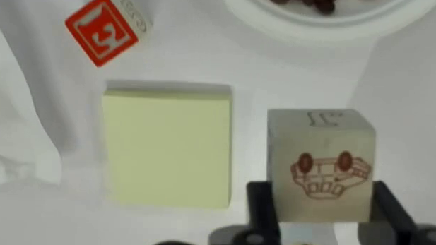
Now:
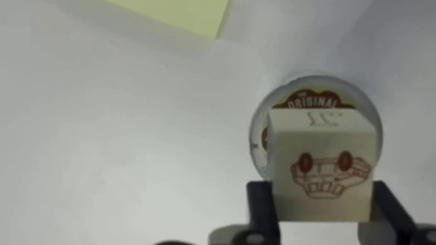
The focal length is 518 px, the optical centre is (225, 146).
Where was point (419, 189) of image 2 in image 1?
out of view
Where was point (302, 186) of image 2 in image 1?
moved
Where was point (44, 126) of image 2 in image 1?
out of view
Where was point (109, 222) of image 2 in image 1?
out of view
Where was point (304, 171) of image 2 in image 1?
moved
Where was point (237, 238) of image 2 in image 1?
on the gripper
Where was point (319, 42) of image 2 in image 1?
hidden
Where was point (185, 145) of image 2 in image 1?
out of view
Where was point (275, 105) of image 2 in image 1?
out of view
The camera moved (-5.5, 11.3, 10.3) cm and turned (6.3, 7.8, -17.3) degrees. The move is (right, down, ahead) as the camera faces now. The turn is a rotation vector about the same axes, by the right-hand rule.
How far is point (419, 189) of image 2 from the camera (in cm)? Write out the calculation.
Match in image 1: out of view, so can't triangulate
Depth by eye ≈ 24.3 cm
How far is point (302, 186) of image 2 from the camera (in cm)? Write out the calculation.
Match in image 1: it moved, so can't triangulate
Depth by eye ≈ 15.3 cm
